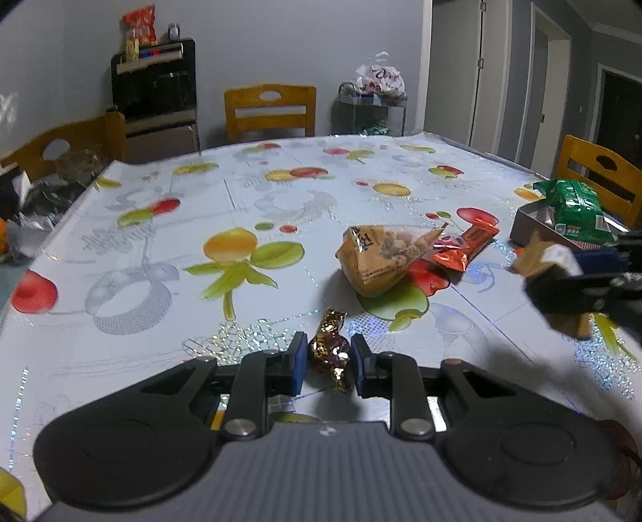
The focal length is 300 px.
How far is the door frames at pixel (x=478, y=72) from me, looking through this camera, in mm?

approximately 1875 mm

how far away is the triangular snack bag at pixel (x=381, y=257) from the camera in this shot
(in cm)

approximately 20.0 cm

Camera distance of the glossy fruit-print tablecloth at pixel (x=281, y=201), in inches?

approximately 14.3 in

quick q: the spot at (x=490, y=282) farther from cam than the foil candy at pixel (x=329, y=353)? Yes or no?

yes

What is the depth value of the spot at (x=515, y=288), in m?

approximately 0.231 m

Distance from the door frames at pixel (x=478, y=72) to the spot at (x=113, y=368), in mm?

approximately 2823 mm

